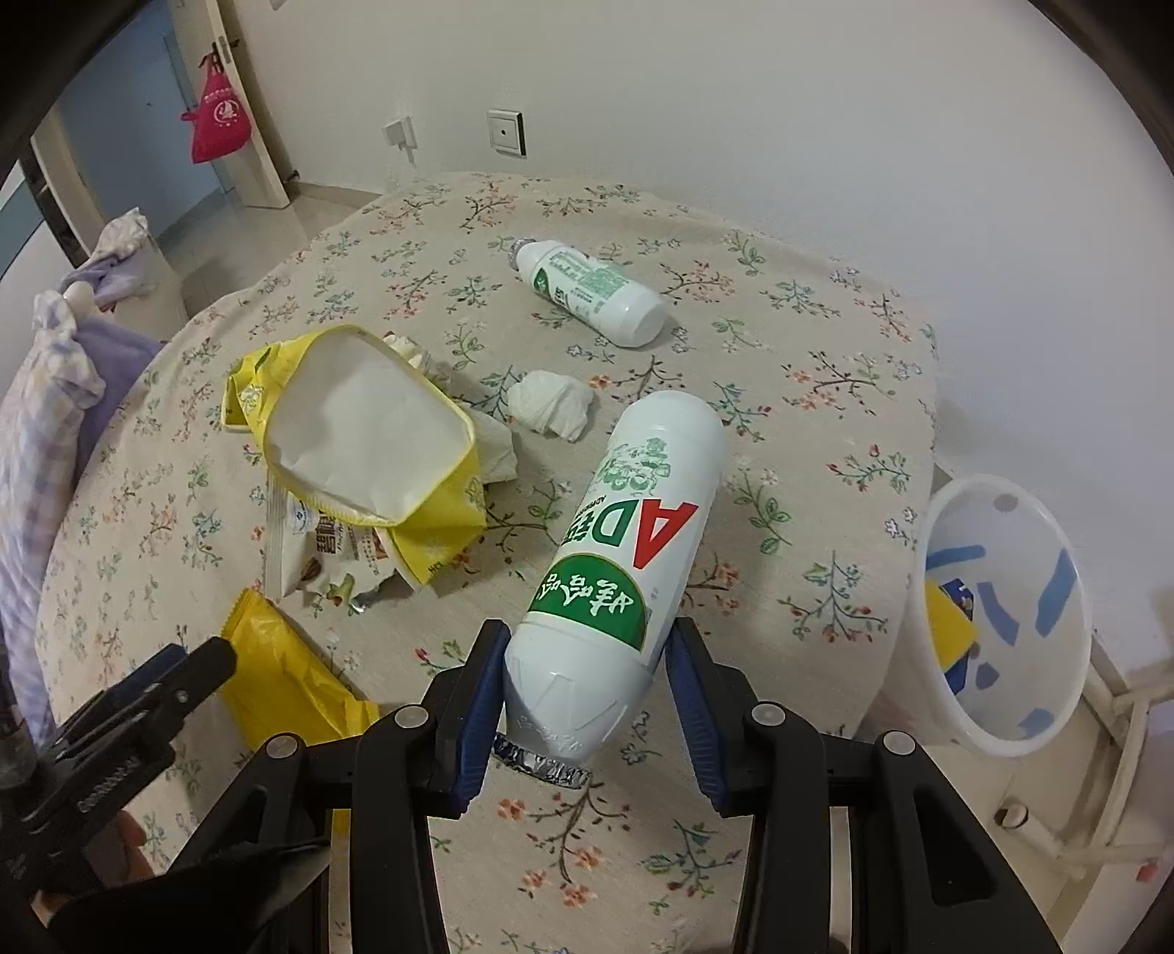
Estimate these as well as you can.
is the crumpled white tissue thinner than 10 millimetres across
(yes/no)
no
Tell me the distance between the printed snack wrapper at pixel [323, 566] and the crumpled white tissue at pixel [552, 402]. Give it in millimeters.
roughly 136 millimetres
Where along the depth axis is the crumpled white tissue, counting from the camera, in millimeters?
roughly 213 millimetres
The printed snack wrapper is how far from the camera, in millimeters?
roughly 186 millimetres
